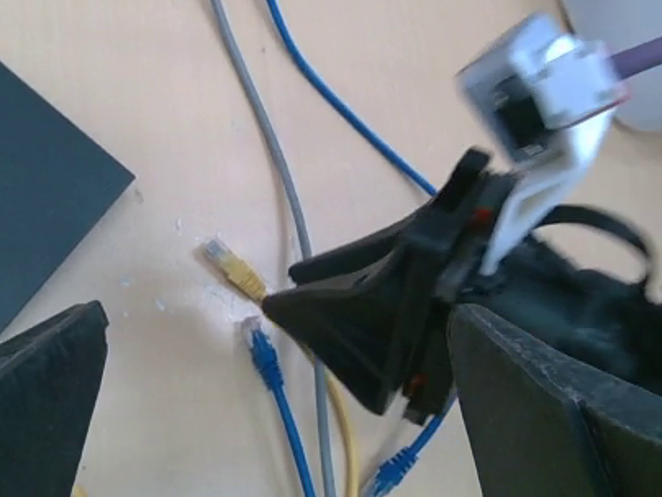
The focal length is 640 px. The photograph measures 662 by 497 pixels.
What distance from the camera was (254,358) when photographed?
14.61 inches

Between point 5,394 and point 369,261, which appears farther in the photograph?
point 369,261

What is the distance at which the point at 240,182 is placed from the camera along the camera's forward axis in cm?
39.9

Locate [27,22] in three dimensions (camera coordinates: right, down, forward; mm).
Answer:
(-169, -126, 347)

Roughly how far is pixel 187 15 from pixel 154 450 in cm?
26.7

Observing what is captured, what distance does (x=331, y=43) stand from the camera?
1.554ft

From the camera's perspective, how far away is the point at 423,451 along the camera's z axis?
42.5cm

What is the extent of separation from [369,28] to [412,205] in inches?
5.70

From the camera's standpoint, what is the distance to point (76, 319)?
131 mm

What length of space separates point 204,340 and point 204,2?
0.223 meters

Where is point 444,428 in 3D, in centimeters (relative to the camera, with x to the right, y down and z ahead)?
(7.7, 12.3, 44.0)

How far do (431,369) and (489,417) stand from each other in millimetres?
134

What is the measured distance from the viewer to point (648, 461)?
0.223 ft

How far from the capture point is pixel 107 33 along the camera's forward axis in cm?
37.3

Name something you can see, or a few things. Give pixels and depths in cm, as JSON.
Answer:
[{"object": "yellow plug", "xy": [233, 273], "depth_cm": 37.4}]

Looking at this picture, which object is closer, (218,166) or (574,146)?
(574,146)

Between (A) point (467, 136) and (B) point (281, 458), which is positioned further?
(A) point (467, 136)

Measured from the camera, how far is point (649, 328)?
0.221 m
